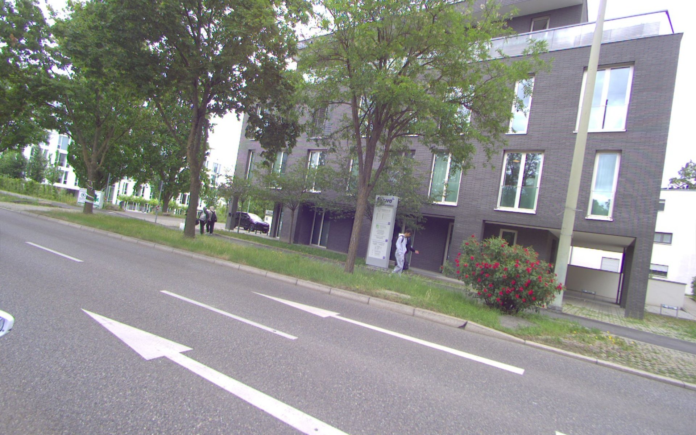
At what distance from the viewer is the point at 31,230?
1192cm

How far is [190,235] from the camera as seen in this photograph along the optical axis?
14.4 meters

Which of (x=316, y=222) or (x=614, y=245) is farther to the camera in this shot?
(x=316, y=222)

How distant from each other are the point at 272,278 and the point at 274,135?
19.0 feet

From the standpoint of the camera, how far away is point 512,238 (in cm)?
2089

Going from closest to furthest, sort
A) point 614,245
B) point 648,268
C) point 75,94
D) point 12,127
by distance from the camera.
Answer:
point 648,268 < point 75,94 < point 614,245 < point 12,127

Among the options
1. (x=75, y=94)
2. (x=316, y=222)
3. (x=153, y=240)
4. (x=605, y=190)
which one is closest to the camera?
(x=153, y=240)

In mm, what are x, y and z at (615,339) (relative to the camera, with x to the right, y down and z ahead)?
(5684, 2310, 7650)

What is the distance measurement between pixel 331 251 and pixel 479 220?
25.2 ft

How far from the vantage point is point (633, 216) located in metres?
13.6

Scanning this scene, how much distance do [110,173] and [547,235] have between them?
3394 centimetres

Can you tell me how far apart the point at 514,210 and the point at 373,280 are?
32.5ft

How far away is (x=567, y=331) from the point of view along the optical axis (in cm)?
743

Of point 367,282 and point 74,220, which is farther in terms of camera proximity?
point 74,220

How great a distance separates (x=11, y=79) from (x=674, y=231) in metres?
48.8

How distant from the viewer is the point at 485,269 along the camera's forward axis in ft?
25.0

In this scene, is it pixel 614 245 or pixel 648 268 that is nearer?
pixel 648 268

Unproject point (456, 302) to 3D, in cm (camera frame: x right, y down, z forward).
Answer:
(232, 156, 773)

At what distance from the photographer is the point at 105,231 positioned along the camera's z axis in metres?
13.6

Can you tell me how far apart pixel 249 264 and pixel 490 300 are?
6160 millimetres

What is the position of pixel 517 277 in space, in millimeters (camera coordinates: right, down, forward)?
(3464, 989, 7383)

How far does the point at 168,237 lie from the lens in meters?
13.1

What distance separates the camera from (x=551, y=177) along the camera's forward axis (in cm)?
1536
